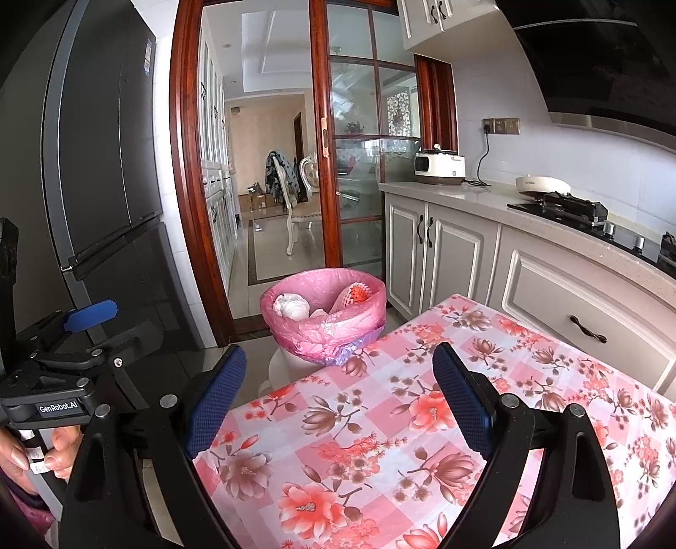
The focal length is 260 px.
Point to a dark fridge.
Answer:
(105, 210)

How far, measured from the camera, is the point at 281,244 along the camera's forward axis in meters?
3.094

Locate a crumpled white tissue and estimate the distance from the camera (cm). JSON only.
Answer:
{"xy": [292, 305], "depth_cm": 50.6}

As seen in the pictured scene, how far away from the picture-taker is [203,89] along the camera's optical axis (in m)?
1.352

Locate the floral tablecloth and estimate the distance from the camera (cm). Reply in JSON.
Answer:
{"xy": [380, 443], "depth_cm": 28.9}

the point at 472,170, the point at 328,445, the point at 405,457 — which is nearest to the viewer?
the point at 405,457

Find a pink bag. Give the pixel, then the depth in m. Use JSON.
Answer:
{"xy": [295, 333], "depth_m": 0.428}

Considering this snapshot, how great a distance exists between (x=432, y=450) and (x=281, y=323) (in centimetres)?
31.2

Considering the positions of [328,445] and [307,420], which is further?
[307,420]

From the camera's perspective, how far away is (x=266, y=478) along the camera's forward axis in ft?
0.805

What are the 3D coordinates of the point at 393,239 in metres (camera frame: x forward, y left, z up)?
(1.352, -0.279, 0.209)

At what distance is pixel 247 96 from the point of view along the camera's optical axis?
3727 mm

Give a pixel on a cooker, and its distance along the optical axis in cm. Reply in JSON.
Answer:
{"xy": [439, 167], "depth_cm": 115.8}

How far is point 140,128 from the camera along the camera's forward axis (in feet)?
2.292

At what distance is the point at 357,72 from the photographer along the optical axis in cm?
115.0

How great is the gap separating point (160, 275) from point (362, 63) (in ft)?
5.039

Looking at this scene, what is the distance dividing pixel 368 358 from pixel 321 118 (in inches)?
48.47

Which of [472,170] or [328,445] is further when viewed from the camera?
[472,170]

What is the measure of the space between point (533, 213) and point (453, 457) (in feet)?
2.229

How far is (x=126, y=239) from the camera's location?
678 millimetres

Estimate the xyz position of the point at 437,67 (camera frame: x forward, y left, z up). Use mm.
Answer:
(1185, -625, 1367)

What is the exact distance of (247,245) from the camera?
3.167m
